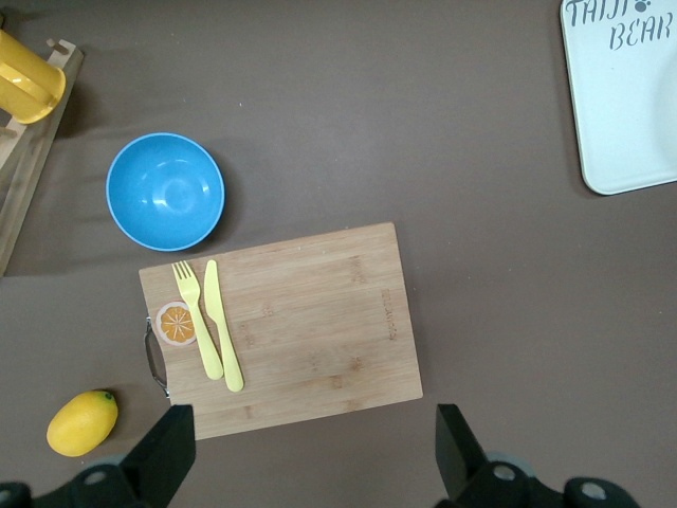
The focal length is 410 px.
**Question:** Real-world size check: the orange at (175,327) or the plate at (165,189), which is smaller?
1. the plate
2. the orange
**Answer:** 2.

**Question:** Seen in the photo, is the orange at (175,327) positioned left or right of the wooden cutting board at (315,306)?
1. left
2. right
**Answer:** 1.

**Question:** Pretend the robot grabs the plate at (165,189) and brings it to the wooden cutting board at (315,306). Does the gripper carry it left or right in the frame?
1. left
2. right
**Answer:** 2.

**Question:** Does the plate at (165,189) need to move down or up in the image so that it reaches the wooden cutting board at (315,306)?
1. up
2. down
**Answer:** 2.

**Question:** Does the orange at (175,327) need to move down or up in the image so that it reaches the plate at (165,189)?
1. up
2. down
**Answer:** 1.

